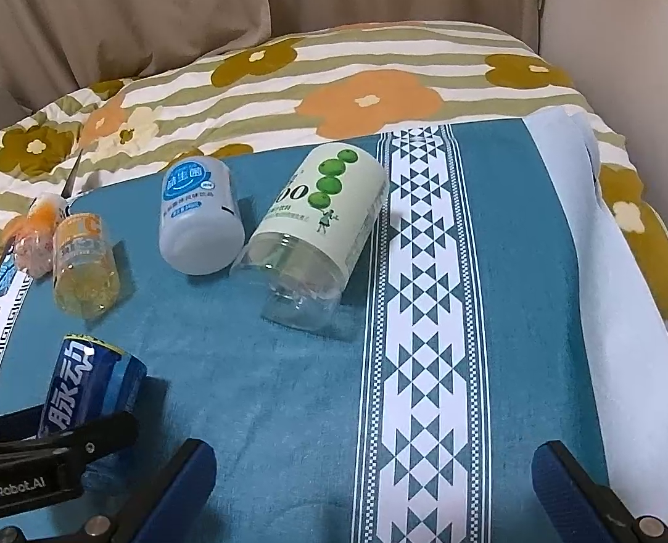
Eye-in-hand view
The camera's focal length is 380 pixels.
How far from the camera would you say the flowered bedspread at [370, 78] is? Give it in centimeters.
79 centimeters
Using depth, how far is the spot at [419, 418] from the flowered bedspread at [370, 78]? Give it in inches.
32 inches
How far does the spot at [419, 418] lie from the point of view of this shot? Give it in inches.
7 inches
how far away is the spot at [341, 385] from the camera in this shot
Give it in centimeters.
21 centimeters
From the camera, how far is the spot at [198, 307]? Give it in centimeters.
26 centimeters
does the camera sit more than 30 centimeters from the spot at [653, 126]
yes
